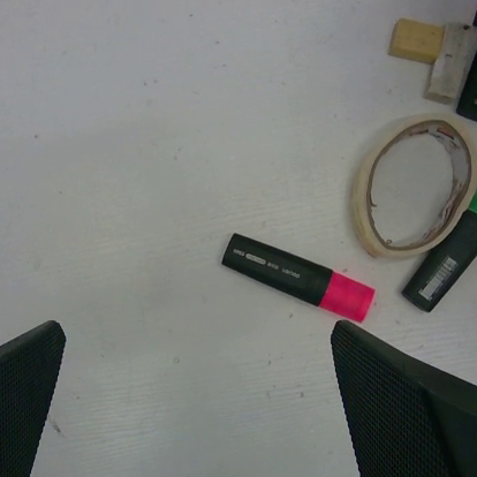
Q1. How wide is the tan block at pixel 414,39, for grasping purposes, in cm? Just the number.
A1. 3.5

